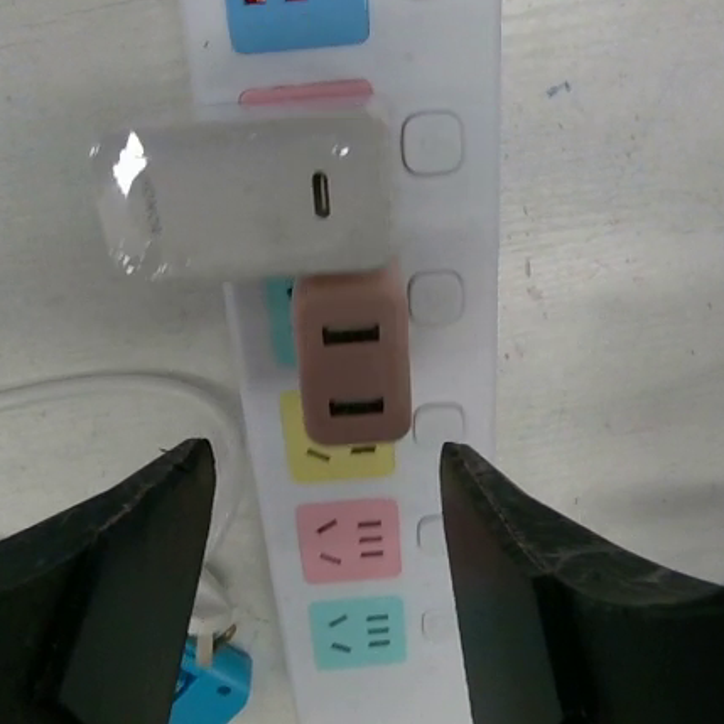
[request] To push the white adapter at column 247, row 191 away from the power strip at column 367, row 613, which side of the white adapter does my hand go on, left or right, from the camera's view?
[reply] right
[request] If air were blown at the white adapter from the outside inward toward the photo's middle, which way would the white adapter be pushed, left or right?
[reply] right
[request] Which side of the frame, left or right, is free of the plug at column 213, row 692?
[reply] right
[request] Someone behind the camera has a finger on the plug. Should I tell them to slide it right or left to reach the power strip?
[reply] right
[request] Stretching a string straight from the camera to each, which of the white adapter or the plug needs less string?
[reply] the white adapter
